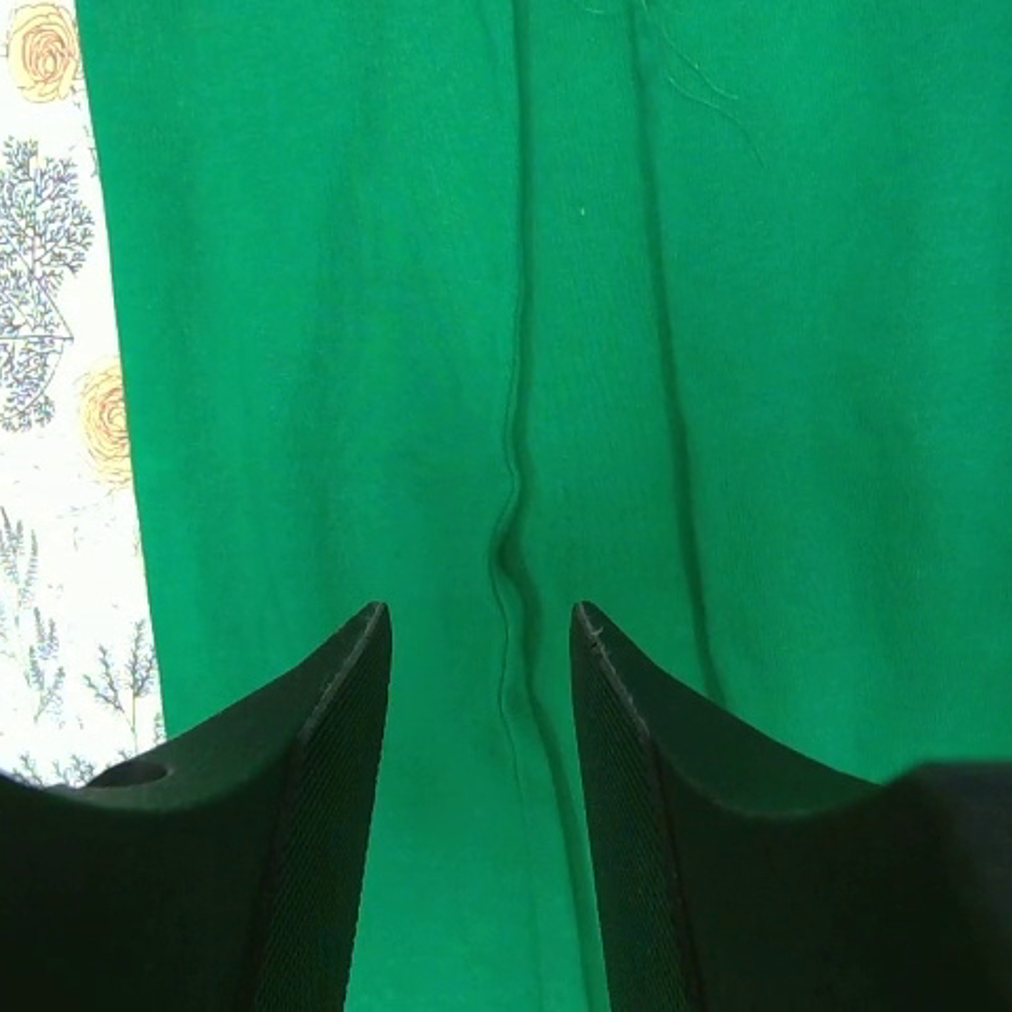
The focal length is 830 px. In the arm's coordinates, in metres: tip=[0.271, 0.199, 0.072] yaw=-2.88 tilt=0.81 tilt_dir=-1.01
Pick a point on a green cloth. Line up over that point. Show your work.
Green cloth: pixel (726, 321)
Where the gripper would land: (548, 571)
Gap right in the picture ≈ 0.040 m
Gap up in the picture ≈ 0.058 m
Picture right, in the arm's axes = (cos(yaw), sin(yaw)) = (cos(-2.88), sin(-2.88)) = (-0.966, -0.259)
Picture up, in the arm's axes = (-sin(yaw), cos(yaw)) = (0.259, -0.966)
Move = gap right * picture right + gap up * picture up = 0.040 * (-0.966, -0.259) + 0.058 * (0.259, -0.966) = (-0.024, -0.066) m
Goal = tip + move = (0.271, 0.199) + (-0.024, -0.066) = (0.247, 0.133) m
Distance to move = sqrt((-0.024)^2 + (-0.066)^2) = 0.070 m
Lined up before moving (within 0.02 m)? 0.070 >= 0.02, so no
